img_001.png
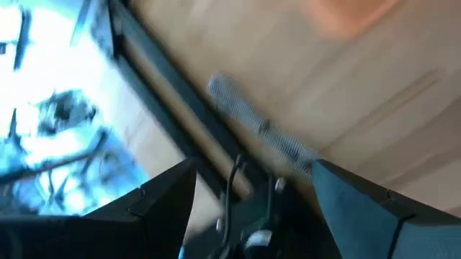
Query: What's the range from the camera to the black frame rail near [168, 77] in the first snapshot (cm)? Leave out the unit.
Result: 30.3
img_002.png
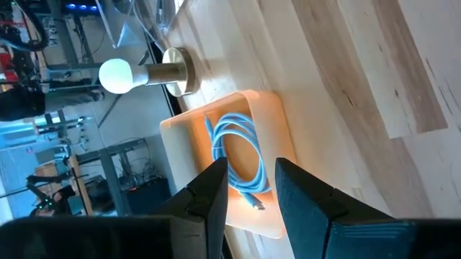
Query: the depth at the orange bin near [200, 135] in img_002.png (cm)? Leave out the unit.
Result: 47.8
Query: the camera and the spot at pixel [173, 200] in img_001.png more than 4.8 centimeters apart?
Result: Yep
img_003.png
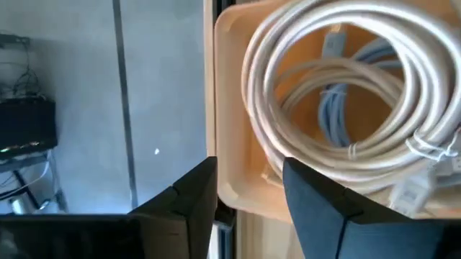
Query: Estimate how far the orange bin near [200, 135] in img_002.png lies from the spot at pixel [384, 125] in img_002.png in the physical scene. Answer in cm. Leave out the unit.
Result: 32.9
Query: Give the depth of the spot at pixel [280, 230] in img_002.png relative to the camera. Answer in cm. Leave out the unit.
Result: 29.3
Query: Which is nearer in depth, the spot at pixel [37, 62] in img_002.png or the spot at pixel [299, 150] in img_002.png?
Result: spot at pixel [299, 150] in img_002.png
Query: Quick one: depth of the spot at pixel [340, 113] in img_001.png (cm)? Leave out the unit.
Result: 22.4
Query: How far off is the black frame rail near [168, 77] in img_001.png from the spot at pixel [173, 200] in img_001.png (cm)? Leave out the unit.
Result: 25.0
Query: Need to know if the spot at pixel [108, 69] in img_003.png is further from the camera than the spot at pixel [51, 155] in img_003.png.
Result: Nope
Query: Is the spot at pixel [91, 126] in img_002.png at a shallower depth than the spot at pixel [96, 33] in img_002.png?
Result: Nope
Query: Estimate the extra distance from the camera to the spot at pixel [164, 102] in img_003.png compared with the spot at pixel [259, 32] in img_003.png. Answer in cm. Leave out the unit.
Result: 137.2
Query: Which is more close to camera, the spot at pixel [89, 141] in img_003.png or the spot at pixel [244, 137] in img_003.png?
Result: spot at pixel [244, 137] in img_003.png
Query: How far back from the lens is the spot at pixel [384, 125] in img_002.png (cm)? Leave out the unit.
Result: 23.3
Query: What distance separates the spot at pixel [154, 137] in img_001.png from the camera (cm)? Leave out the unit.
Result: 34.9
